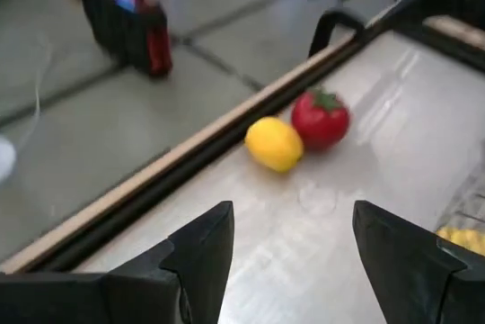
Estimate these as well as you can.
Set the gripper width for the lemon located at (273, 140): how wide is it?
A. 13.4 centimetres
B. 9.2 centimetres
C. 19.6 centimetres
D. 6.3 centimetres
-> D
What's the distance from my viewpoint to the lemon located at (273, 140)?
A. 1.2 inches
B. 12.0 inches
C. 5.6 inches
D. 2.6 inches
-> B
